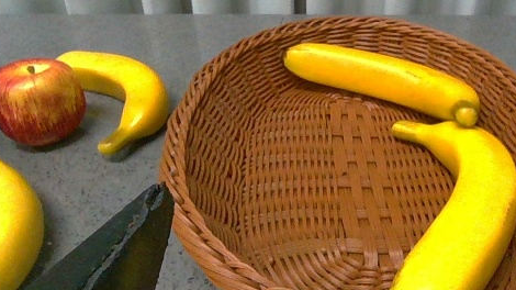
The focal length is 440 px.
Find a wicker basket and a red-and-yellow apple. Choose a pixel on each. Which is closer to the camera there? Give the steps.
Wicker basket: at (303, 205), depth ≈ 29.6 cm
Red-and-yellow apple: at (34, 93), depth ≈ 34.1 cm
Comparison: 29.6 < 34.1
Closer: wicker basket
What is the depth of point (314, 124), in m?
0.380
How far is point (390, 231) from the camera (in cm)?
27.6
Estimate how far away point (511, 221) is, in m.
0.240
